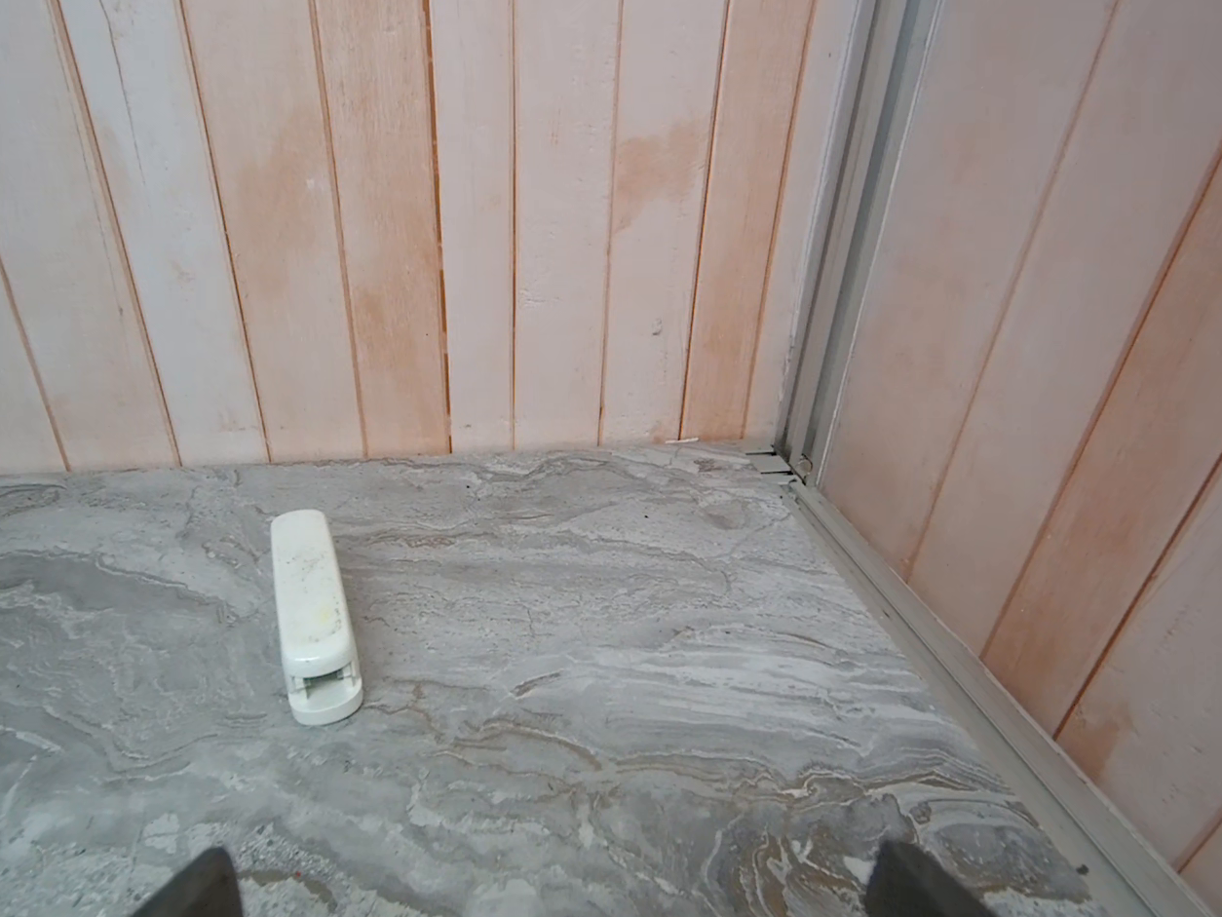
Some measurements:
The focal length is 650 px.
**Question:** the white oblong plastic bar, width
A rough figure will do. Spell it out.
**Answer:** One inch

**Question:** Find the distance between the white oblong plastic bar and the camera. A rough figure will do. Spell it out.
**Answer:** Eleven inches

